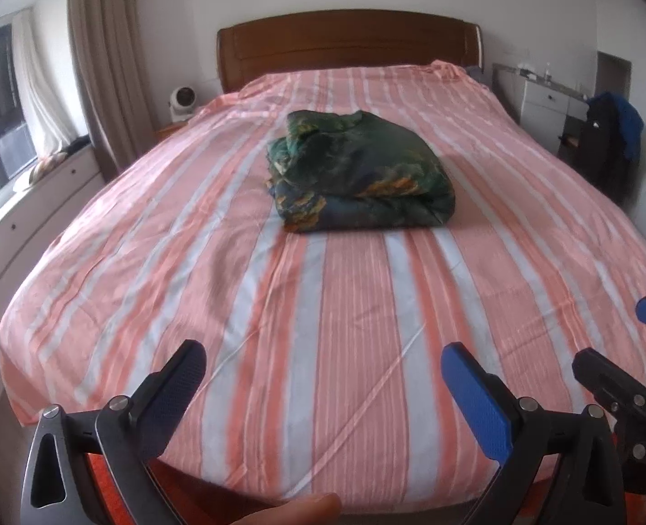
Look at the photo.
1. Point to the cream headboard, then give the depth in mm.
I don't see the cream headboard anywhere in the frame.
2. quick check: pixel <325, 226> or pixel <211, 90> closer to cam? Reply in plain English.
Looking at pixel <325, 226> and pixel <211, 90>, the camera sits closer to pixel <325, 226>.
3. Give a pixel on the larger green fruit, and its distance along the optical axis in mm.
This photo doesn't show any larger green fruit.
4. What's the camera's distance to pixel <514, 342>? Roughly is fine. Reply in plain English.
The estimated depth of pixel <514, 342> from the camera is 259 millimeters.
